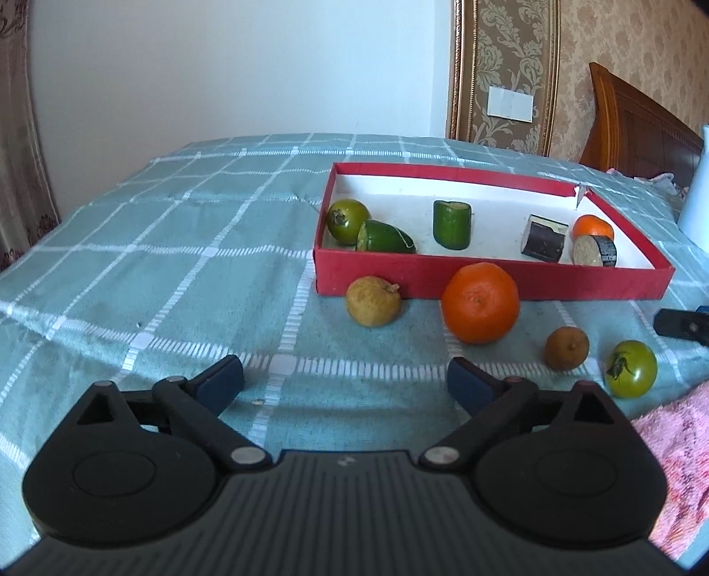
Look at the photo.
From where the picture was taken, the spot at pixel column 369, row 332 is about 181mm away.
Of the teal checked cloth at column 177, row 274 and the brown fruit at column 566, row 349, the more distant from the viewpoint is the teal checked cloth.
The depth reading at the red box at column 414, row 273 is 187mm.
